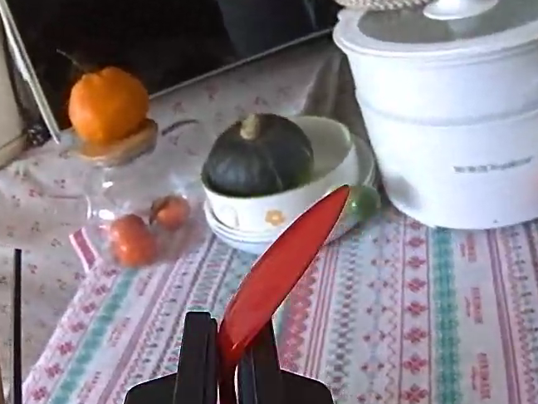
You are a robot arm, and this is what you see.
Find the true width of the squash located at (263, 154). Measure in centimeters. Return JSON. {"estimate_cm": 10.2}
Can you tell how far the white pot located at (452, 79) is from the camera (centimeters)? Return JSON. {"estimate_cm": 44.0}
What distance is the squash located at (263, 154) from the camera at (centimeters)? Return JSON. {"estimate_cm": 56.5}
